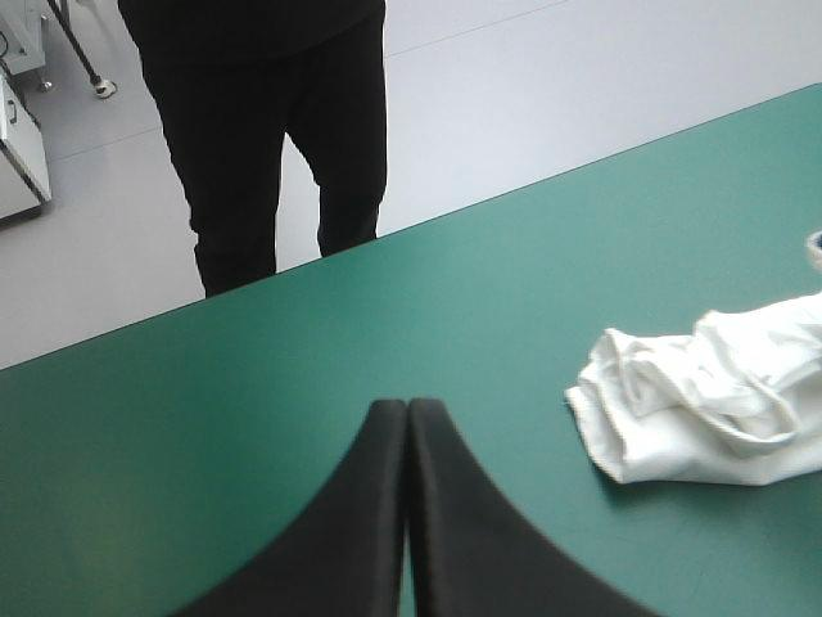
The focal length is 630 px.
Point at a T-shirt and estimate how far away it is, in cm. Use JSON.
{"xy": [708, 405], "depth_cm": 50.8}
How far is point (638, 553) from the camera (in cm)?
50.0
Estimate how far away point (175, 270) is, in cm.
204.8
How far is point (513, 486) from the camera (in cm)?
54.6
